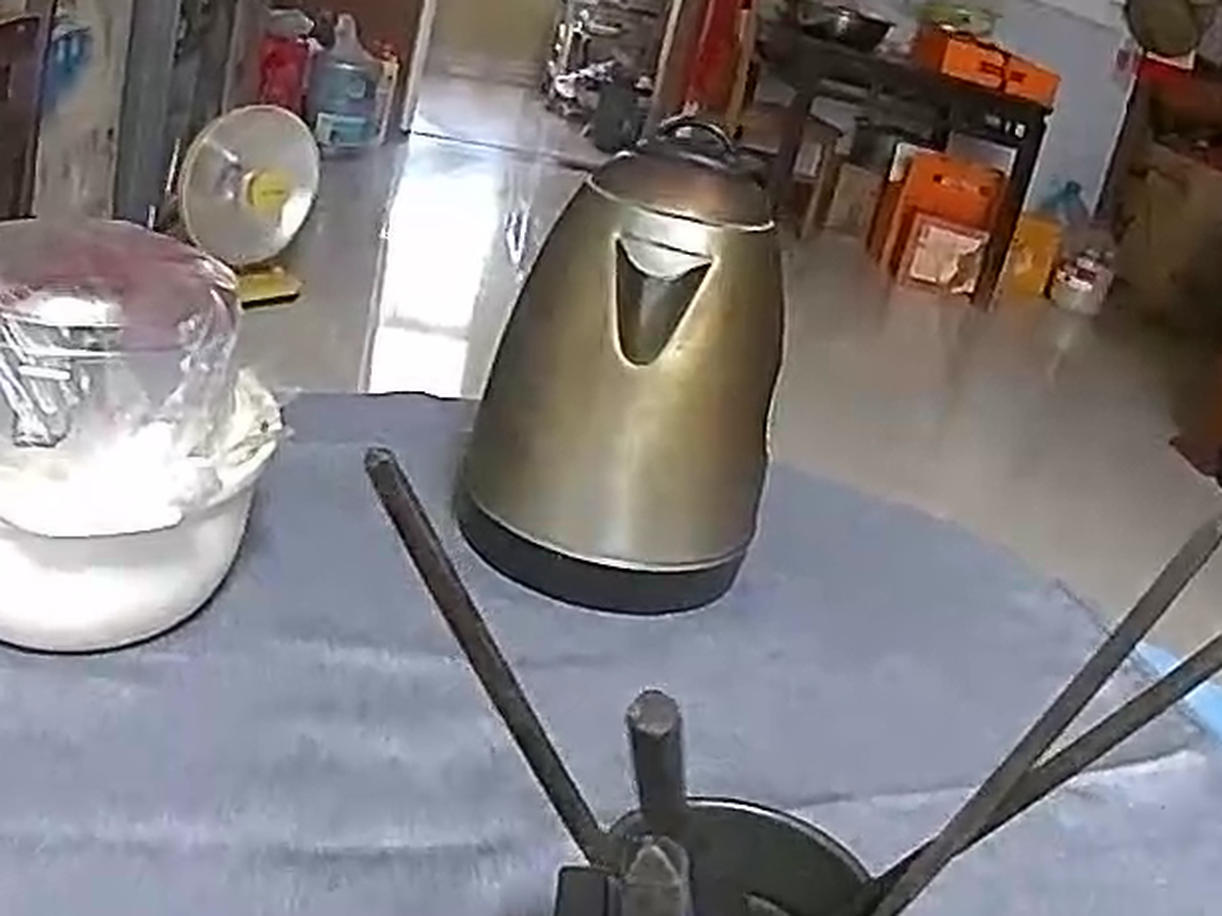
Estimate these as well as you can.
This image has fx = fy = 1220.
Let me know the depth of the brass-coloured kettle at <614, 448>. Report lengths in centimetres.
57.6
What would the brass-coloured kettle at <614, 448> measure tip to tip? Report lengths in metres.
0.255
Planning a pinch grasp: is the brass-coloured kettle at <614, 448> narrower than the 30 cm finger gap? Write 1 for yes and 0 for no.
1
